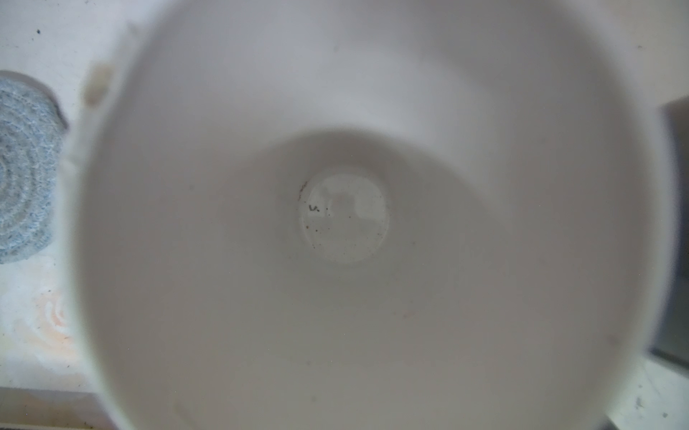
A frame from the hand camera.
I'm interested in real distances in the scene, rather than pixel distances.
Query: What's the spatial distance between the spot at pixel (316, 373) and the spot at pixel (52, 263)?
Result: 198 mm
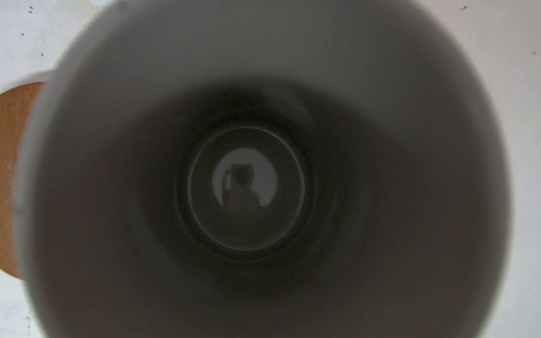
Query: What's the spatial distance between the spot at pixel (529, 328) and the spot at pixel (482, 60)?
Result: 179 mm
